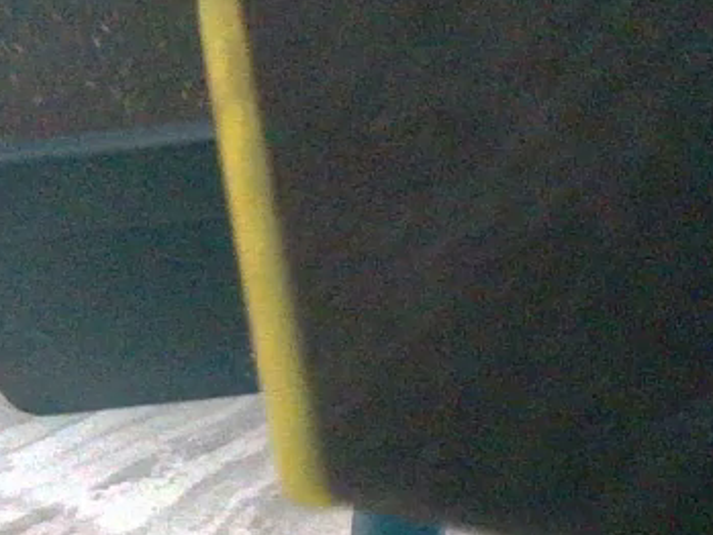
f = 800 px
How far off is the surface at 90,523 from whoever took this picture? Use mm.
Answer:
148 millimeters
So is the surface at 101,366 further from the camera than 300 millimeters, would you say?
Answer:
no
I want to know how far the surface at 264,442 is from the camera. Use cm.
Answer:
15.6 centimeters
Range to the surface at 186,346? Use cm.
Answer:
14.2 centimeters
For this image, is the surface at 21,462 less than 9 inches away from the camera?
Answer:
yes
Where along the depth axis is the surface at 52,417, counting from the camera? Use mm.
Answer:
161 millimeters
